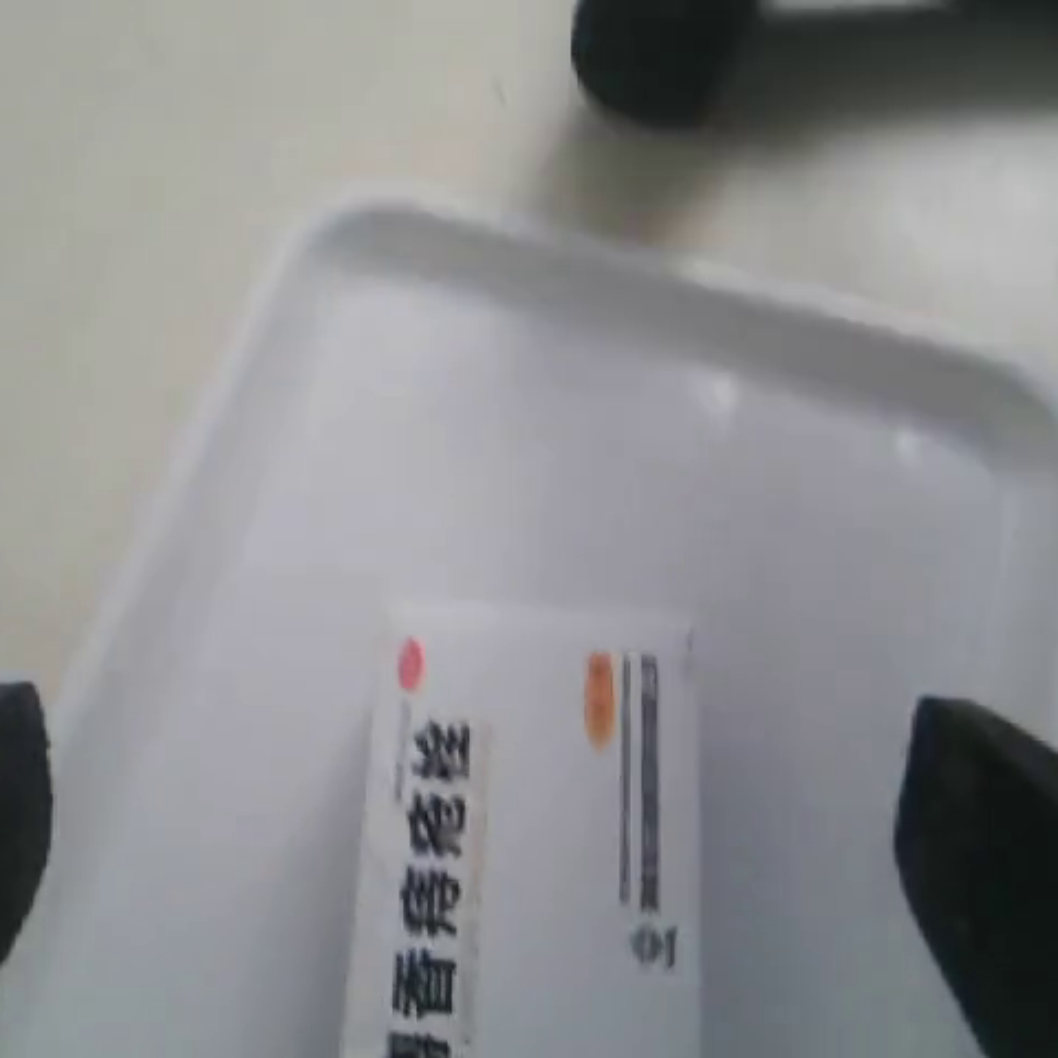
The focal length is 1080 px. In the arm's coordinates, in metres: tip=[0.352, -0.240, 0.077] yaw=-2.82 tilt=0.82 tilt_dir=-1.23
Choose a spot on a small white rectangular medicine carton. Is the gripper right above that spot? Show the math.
Small white rectangular medicine carton: pixel (527, 838)
Spot straight below the gripper: (496, 841)
Gap right in the picture ≈ 0.004 m
Gap up in the picture ≈ 0.000 m
Picture right, in the arm's axes = (cos(yaw), sin(yaw)) = (cos(-2.82), sin(-2.82)) = (-0.949, -0.316)
Picture up, in the arm's axes = (-sin(yaw), cos(yaw)) = (0.316, -0.949)
Move = gap right × picture right + gap up × picture up = 0.004 × (-0.949, -0.316) + 0.000 × (0.316, -0.949) = (-0.004, -0.001) m
Target = tip + move = (0.352, -0.240) + (-0.004, -0.001) = (0.348, -0.241) m
Length of the move = √((-0.004)² + (-0.001)²) = 0.004 m
Lined up (within 0.02 m)? 0.004 < 0.02, so yes
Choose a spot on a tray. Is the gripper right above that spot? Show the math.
Tray: pixel (1012, 508)
Spot straight below the gripper: (496, 841)
Gap right in the picture ≈ 0.110 m
Gap up in the picture ≈ 0.074 m
Picture right, in the arm's axes = (cos(yaw), sin(yaw)) = (cos(-2.82), sin(-2.82)) = (-0.949, -0.316)
Picture up, in the arm's axes = (-sin(yaw), cos(yaw)) = (0.316, -0.949)
Move = gap right × picture right + gap up × picture up = 0.110 × (-0.949, -0.316) + 0.074 × (0.316, -0.949) = (-0.081, -0.105) m
Target = tip + move = (0.352, -0.240) + (-0.081, -0.105) = (0.271, -0.345) m
Length of the move = √((-0.081)² + (-0.105)²) = 0.133 m
Lined up (within 0.02 m)? 0.133 ≥ 0.02, so no
